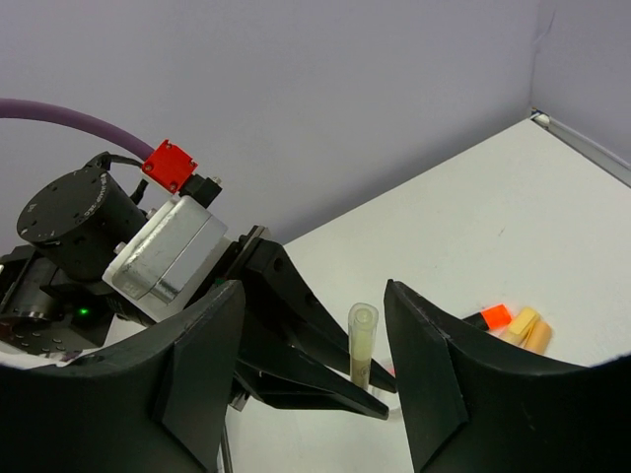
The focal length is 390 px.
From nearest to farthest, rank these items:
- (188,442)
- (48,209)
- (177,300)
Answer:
(188,442) → (177,300) → (48,209)

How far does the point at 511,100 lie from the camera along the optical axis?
722mm

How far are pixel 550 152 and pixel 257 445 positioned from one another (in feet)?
2.18

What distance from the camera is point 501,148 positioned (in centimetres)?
70.2

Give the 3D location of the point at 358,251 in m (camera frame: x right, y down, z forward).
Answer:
(0.081, 0.029, 0.680)

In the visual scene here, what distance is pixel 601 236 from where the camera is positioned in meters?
0.54

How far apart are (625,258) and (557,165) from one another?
194 mm

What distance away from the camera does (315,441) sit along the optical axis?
1.695 ft

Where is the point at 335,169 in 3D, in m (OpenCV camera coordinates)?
(0.043, -0.118, 0.709)

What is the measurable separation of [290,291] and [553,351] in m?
0.42

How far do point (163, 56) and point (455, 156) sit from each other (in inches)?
20.83

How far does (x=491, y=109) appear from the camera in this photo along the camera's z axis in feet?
2.38

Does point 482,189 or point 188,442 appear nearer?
point 188,442

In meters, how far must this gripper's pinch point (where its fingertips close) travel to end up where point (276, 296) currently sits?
0.07

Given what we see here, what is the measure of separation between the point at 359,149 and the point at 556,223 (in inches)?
13.17

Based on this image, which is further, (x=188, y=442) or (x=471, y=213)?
(x=471, y=213)

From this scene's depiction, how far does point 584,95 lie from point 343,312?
0.52 m

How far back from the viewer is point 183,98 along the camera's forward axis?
0.54 m

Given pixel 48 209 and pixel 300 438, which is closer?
pixel 48 209

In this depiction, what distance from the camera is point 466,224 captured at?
635 millimetres

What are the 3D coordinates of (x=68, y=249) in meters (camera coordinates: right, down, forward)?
(-0.129, 0.008, 0.204)

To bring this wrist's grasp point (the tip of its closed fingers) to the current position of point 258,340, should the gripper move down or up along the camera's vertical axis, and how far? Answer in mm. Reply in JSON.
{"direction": "down", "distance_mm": 34}

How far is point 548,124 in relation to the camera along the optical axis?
0.71m

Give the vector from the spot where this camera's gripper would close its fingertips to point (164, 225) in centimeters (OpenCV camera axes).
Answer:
(-5.9, -2.5, 0.5)

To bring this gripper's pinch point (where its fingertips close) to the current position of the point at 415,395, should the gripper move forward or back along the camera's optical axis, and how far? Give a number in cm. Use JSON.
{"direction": "back", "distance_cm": 4.9}

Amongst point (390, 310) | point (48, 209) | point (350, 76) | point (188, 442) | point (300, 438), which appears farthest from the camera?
point (350, 76)

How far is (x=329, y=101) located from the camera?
0.61 meters
